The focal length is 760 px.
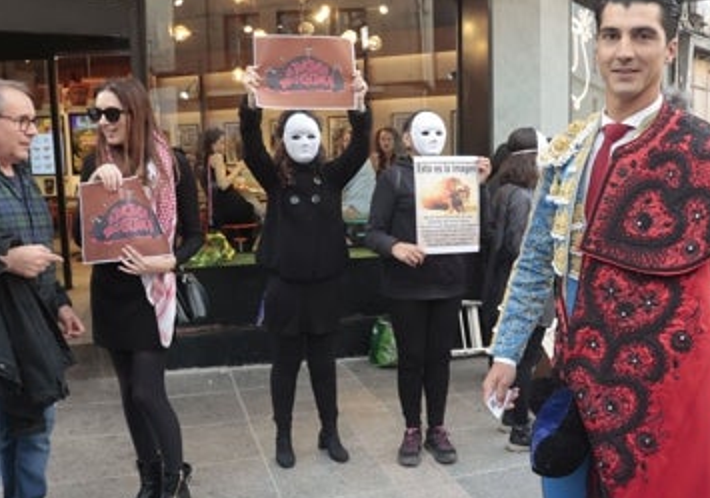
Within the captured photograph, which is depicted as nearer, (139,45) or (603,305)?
(603,305)

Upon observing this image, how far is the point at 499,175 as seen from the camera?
15.8 feet

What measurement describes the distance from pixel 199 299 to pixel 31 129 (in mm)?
1072

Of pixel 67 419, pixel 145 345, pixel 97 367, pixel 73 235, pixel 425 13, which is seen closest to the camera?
pixel 145 345

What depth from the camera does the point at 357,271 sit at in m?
6.59

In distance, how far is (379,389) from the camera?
5.71m

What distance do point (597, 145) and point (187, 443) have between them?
11.5 ft

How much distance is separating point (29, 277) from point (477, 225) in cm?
236

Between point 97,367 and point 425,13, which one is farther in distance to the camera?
point 425,13

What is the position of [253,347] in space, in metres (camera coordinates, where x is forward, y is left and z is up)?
(6.34, 0.83, -0.81)

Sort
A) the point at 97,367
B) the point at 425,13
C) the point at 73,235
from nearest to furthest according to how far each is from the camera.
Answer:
the point at 97,367 < the point at 425,13 < the point at 73,235

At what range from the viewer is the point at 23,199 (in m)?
3.20

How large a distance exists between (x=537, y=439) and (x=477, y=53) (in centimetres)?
560

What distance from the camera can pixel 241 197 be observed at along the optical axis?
24.7ft

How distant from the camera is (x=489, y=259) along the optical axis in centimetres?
479

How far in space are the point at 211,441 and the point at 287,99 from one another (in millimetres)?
2167

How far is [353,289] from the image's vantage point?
21.7ft

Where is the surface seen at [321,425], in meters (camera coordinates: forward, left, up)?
(4.80, 0.21, -1.11)

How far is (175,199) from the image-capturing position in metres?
3.65

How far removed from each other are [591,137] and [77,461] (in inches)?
142

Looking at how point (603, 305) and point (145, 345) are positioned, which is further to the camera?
point (145, 345)

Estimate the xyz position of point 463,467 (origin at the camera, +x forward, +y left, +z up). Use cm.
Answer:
(423, -61, -123)

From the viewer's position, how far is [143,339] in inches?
140
